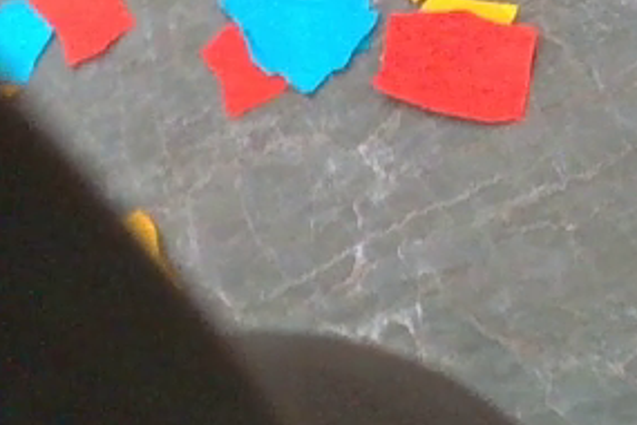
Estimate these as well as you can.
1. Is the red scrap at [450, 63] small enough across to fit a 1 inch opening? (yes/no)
No.
